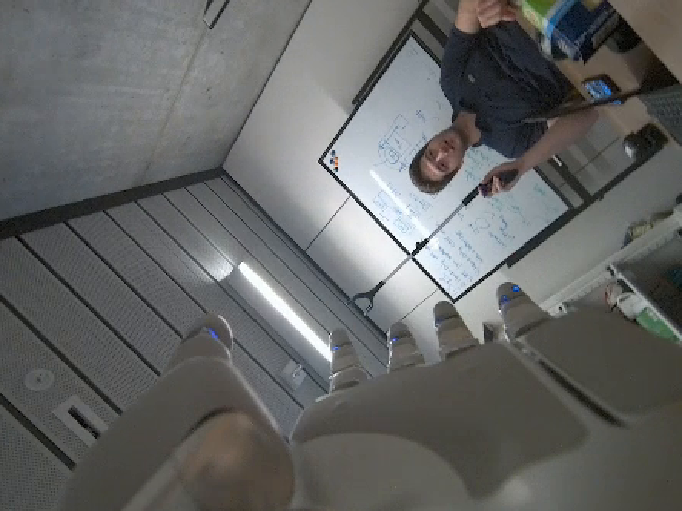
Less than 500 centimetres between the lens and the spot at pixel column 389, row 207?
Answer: yep
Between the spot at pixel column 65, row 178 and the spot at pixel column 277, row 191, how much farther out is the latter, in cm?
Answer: 112 centimetres
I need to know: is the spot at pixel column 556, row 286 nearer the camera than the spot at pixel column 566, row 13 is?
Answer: nope
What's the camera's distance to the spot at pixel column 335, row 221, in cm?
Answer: 252 centimetres
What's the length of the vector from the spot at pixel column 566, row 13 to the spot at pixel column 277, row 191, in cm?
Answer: 219 centimetres
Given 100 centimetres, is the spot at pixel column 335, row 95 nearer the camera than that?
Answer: nope
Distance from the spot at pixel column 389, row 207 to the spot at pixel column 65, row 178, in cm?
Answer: 163 centimetres
